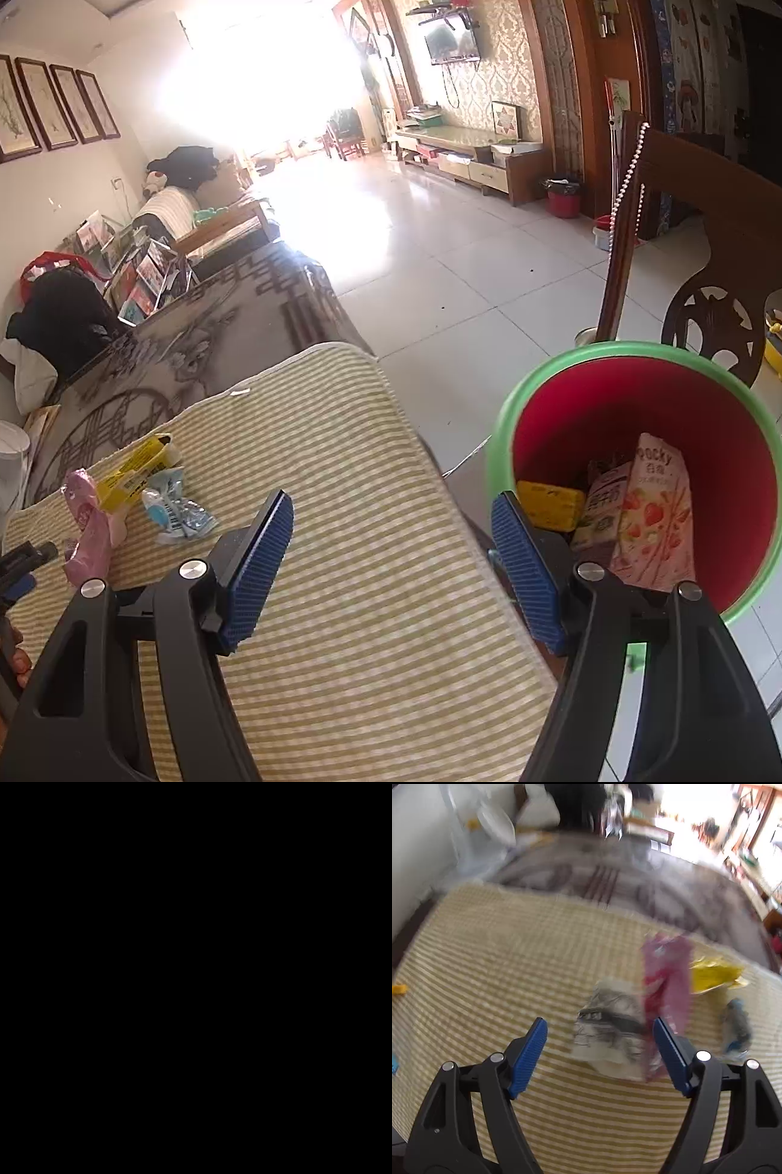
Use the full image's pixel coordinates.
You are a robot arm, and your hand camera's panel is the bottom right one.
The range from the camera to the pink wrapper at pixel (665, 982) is 16.9 cm.
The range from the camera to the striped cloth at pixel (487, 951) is 23.0 cm.
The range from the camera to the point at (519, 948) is 23.6 cm.
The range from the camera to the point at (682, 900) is 31.5 cm.
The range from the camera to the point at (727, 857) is 228.1 cm.
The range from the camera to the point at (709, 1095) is 4.6 cm.
